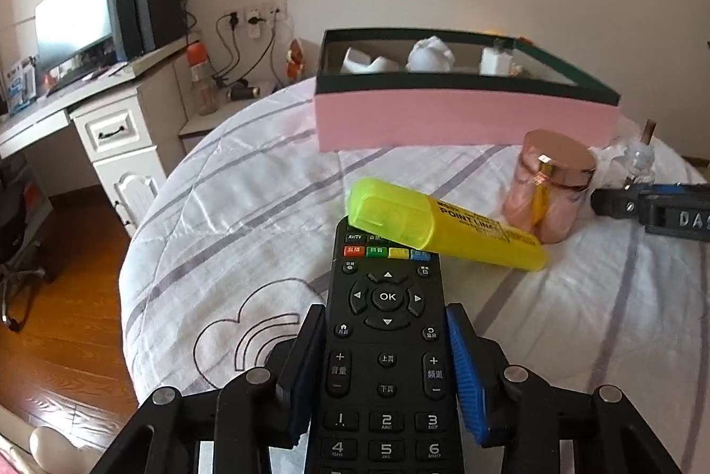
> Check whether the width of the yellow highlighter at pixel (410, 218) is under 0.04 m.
Yes.
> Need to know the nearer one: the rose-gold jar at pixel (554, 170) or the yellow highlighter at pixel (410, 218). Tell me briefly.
The yellow highlighter sits closer.
